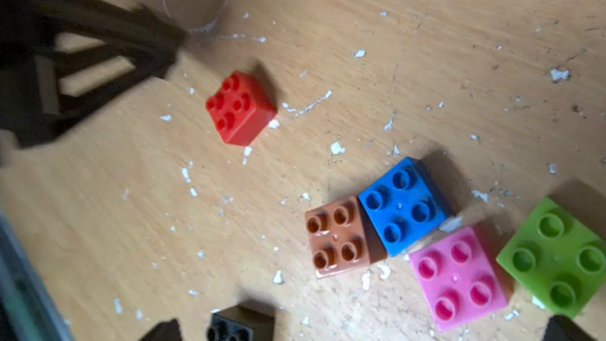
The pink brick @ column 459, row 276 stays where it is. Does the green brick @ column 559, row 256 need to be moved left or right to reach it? left
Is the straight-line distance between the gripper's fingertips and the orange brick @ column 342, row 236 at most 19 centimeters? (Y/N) Y
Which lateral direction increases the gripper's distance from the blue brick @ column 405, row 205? left
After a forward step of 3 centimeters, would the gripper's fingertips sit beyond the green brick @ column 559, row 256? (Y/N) N
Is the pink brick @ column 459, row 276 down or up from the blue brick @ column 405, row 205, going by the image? down
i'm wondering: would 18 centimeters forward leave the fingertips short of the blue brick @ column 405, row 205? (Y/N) N
